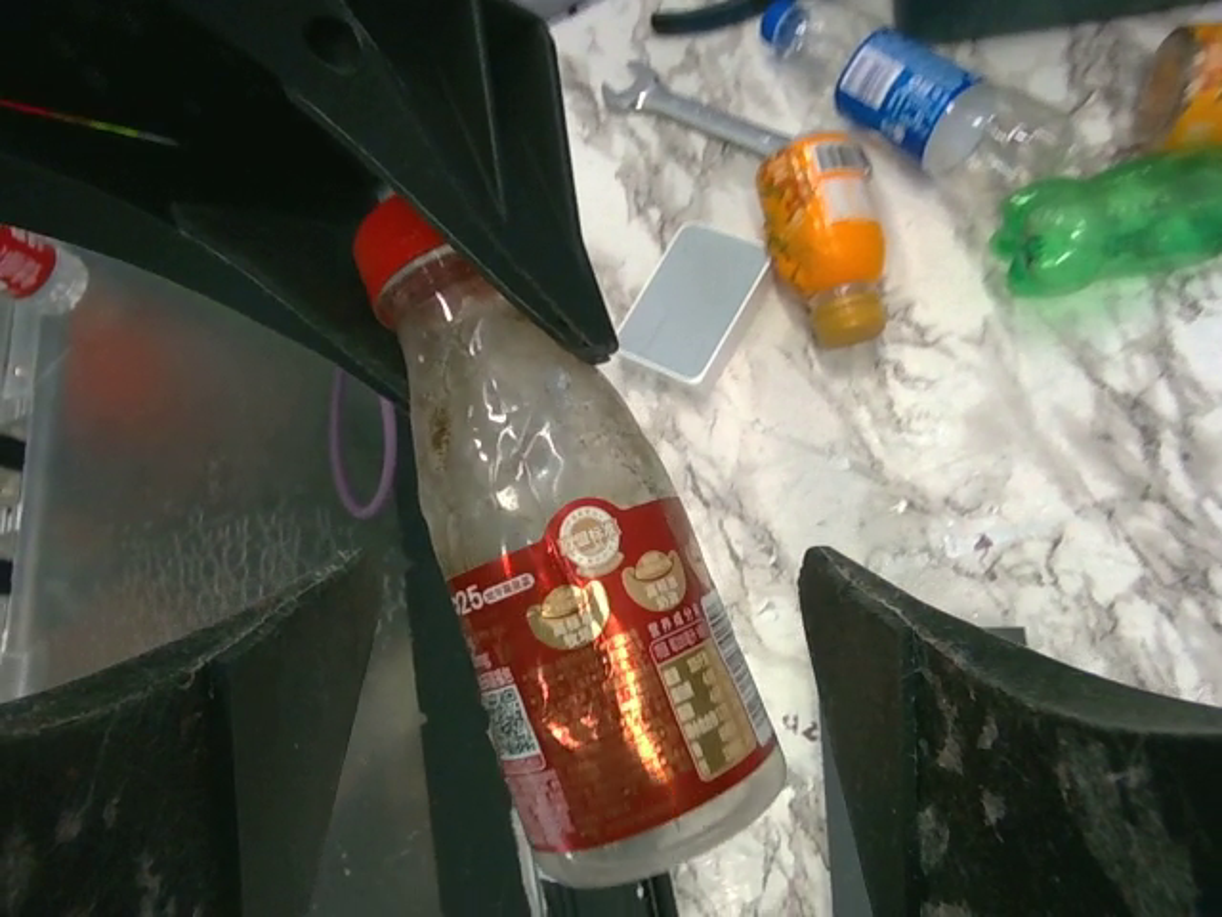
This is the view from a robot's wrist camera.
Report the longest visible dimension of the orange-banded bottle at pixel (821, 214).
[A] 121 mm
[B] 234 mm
A
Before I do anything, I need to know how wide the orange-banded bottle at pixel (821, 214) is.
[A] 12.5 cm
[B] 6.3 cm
B
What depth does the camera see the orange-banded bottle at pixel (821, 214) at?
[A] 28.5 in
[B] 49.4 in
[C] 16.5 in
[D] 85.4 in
C
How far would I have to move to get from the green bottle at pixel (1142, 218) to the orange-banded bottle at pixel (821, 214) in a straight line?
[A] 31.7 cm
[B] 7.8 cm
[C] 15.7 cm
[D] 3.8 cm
C
